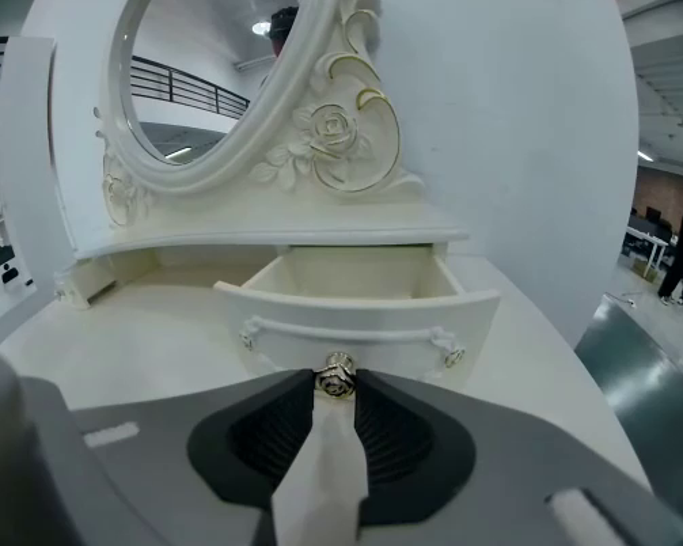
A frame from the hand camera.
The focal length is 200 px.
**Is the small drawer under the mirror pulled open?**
Yes, the drawer is pulled open.

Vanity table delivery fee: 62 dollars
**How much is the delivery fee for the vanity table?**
The delivery fee is 62 dollars.

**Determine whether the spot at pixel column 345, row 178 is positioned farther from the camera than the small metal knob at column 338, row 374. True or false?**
true

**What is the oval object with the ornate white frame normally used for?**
It is a mirror, normally used for looking at your own reflection.

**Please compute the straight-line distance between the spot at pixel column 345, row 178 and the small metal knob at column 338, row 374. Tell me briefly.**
roughly 0.251 m

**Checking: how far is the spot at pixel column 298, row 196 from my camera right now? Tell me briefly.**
It's 0.290 m away.

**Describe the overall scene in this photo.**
A gripper with black fingers is positioned at a metallic rose-shaped knob in front of a white vanity table. The vanity has an ornate oval mirror with carved flowers and an open, empty-looking drawer. A room with white walls and some furniture is visible in the background on the right.

